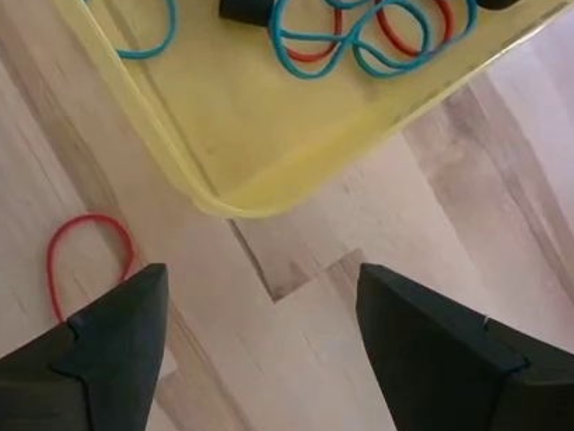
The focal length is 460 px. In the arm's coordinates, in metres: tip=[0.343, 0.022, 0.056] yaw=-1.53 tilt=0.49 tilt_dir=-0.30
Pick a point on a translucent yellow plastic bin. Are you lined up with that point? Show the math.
Translucent yellow plastic bin: pixel (251, 132)
Spot straight below the gripper: (225, 276)
Gap right in the picture ≈ 0.010 m
Gap up in the picture ≈ 0.058 m
Picture right, in the arm's axes = (cos(yaw), sin(yaw)) = (cos(-1.53), sin(-1.53)) = (0.041, -0.999)
Picture up, in the arm's axes = (-sin(yaw), cos(yaw)) = (0.999, 0.041)
Move = gap right × picture right + gap up × picture up = 0.010 × (0.041, -0.999) + 0.058 × (0.999, 0.041) = (0.058, -0.008) m
Target = tip + move = (0.343, 0.022) + (0.058, -0.008) = (0.401, 0.014) m
Length of the move = √(0.058² + (-0.008)²) = 0.059 m
Lined up (within 0.02 m)? 0.059 ≥ 0.02, so no
